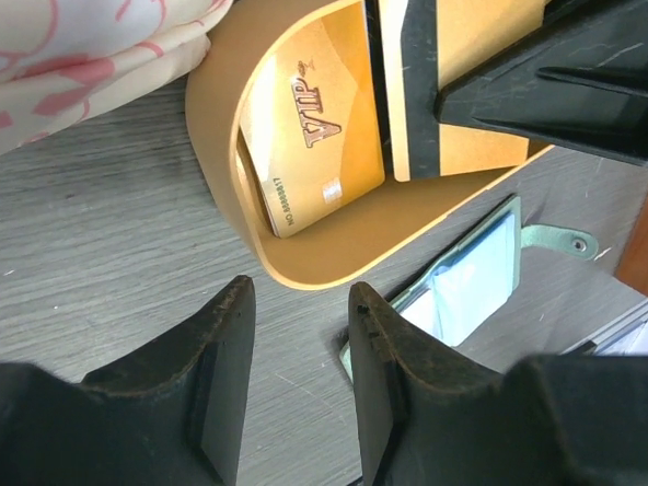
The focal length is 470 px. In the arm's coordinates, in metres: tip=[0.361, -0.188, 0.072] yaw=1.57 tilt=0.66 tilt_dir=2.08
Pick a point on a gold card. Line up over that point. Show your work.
Gold card: pixel (309, 122)
Spot straight below the gripper: (284, 268)
Offset right in the image ~ 0.030 m
Offset up in the image ~ 0.036 m
Image right, in the arm's axes = (cos(yaw), sin(yaw)) = (cos(1.57), sin(1.57)) = (0.001, 1.000)
Image up, in the arm's axes = (-sin(yaw), cos(yaw)) = (-1.000, 0.001)
Move = offset right * image right + offset up * image up = 0.030 * (0.001, 1.000) + 0.036 * (-1.000, 0.001) = (-0.036, 0.030) m
Goal = tip + move = (0.361, -0.188) + (-0.036, 0.030) = (0.325, -0.158) m
Distance to move = sqrt((-0.036)**2 + 0.030**2) = 0.047 m
Lined up to begin with (within 0.02 m)? 0.047 >= 0.02, so no
